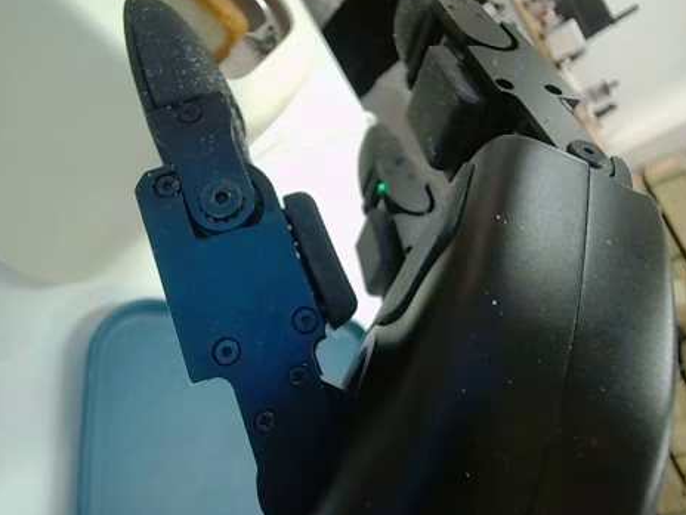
Operator: Can you tell me whether point x=243, y=221 or point x=144, y=506 is closer to the camera?
Robot: Point x=243, y=221.
Operator: Is it more than 31 centimeters from the camera to point x=113, y=19?
Robot: No.
Operator: Farther one, point x=65, y=506 or point x=158, y=210?
Robot: Point x=65, y=506.
